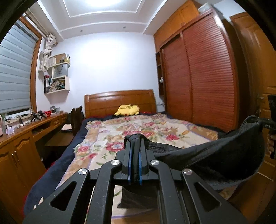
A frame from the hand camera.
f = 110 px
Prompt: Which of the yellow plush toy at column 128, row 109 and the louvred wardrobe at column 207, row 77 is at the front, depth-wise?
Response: The louvred wardrobe

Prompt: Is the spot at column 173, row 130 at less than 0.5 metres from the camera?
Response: No

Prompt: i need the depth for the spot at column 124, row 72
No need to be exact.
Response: Roughly 2.1 metres

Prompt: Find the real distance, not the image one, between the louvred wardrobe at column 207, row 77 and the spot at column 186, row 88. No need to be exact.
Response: Roughly 0.4 metres

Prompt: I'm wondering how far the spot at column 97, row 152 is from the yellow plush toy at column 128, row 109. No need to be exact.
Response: Roughly 1.2 metres

